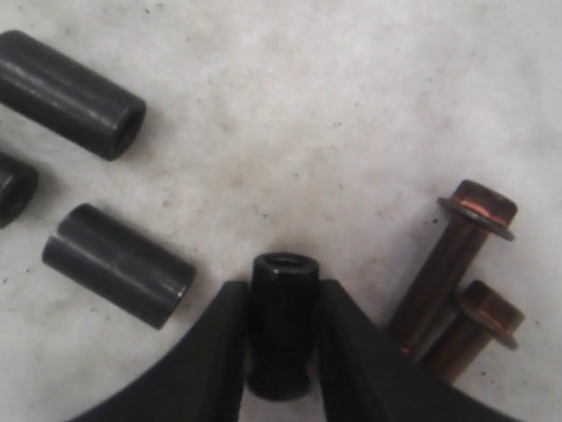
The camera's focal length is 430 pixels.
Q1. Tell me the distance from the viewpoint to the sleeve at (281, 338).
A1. 10.5 cm

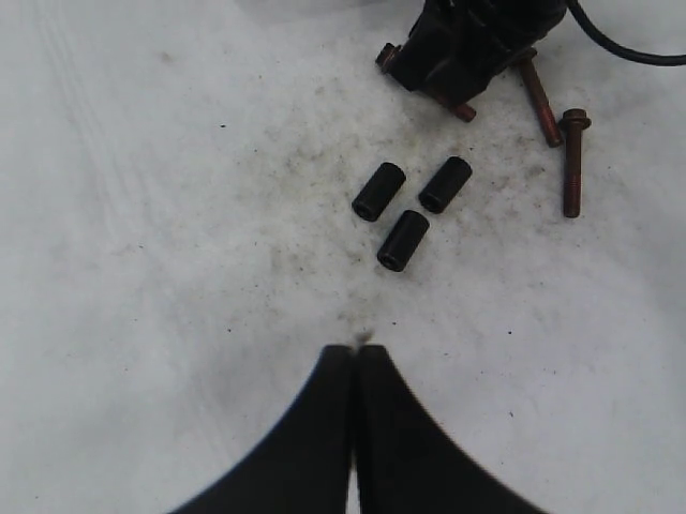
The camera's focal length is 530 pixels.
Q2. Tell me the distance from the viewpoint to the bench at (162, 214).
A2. 28.8 cm

